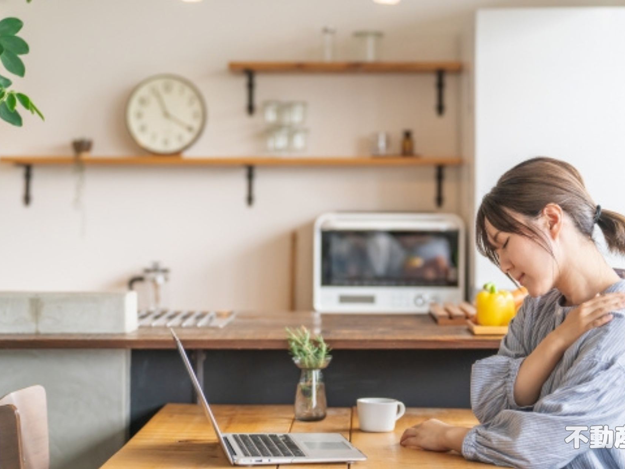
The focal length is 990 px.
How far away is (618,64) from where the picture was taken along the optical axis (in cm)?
403

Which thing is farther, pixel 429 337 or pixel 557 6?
pixel 557 6

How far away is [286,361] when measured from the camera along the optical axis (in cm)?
280

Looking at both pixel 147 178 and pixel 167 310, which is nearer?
pixel 167 310

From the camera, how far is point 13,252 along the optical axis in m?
4.86

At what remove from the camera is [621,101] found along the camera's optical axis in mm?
4035

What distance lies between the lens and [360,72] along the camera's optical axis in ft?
15.4

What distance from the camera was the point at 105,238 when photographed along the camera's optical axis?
483 centimetres

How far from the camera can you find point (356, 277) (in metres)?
4.37

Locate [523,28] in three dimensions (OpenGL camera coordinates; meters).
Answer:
(0.88, 0.85, -4.07)

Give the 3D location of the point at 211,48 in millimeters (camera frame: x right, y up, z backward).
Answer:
(-487, 891, -4752)

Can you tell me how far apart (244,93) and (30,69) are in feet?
3.46

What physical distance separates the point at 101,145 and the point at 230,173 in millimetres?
642

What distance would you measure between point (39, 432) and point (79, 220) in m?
2.61

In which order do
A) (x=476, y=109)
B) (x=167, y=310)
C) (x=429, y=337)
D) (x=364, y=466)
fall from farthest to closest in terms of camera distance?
(x=476, y=109) → (x=167, y=310) → (x=429, y=337) → (x=364, y=466)

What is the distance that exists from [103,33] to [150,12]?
253mm

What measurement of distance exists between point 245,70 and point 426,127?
2.97ft

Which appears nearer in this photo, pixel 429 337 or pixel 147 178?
pixel 429 337

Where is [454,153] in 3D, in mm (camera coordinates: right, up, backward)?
(681, 388, -4707)

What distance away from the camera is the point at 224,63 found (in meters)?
4.75

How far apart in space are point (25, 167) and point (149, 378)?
2.38 meters

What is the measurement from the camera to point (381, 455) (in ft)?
6.81

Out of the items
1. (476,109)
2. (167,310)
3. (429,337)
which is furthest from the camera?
(476,109)
